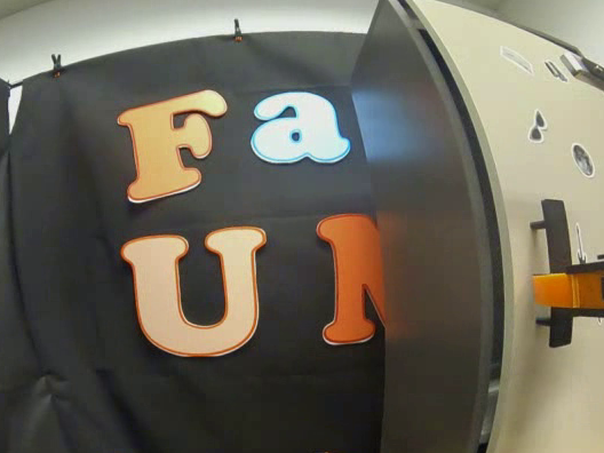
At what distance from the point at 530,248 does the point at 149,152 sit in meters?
0.798

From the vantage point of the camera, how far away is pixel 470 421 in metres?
0.312

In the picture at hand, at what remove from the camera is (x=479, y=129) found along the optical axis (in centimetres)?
33.9

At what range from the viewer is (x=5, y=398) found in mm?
472

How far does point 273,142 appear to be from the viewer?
86.2 centimetres

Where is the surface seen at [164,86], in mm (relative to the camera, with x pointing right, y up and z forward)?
(-338, 446, 875)

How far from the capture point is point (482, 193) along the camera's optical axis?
0.339m

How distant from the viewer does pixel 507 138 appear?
33.8 centimetres

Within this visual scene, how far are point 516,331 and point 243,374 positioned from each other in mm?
586

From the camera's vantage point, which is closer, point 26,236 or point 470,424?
point 470,424

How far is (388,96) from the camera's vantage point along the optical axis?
0.530 metres

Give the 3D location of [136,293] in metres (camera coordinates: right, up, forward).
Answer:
(-0.360, -0.160, 0.727)

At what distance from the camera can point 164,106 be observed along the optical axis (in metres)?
0.855

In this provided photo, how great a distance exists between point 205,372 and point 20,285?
0.484 m

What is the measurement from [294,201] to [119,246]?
1.351 feet

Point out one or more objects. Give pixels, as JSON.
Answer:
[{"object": "handle", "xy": [557, 236]}]

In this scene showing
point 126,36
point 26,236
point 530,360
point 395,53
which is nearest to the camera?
point 530,360
